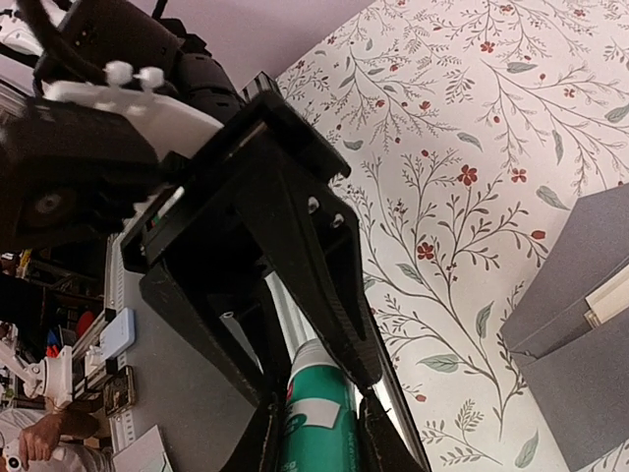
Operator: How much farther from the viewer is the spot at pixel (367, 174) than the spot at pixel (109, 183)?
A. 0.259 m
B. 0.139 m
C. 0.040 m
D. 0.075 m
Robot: A
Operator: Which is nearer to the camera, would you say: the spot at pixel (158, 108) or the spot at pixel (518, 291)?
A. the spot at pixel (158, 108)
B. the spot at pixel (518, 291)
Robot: A
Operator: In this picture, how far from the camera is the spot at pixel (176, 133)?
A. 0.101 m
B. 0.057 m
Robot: A
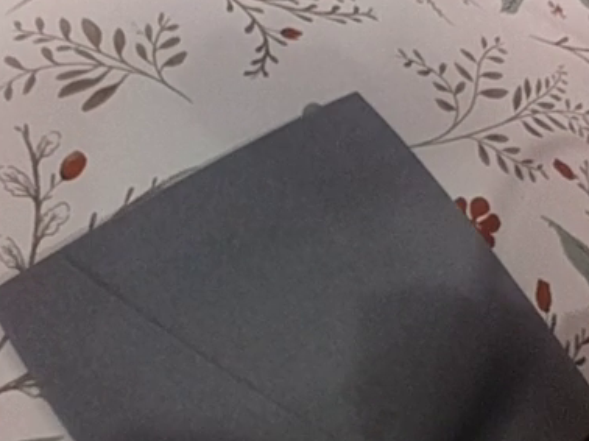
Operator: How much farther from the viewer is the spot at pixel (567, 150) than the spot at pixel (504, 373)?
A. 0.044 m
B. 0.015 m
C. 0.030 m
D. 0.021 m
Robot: A
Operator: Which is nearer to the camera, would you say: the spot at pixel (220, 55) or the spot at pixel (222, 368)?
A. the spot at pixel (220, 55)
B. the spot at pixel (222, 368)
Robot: B
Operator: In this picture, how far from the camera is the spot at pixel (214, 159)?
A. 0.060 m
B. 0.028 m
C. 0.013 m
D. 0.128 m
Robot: D
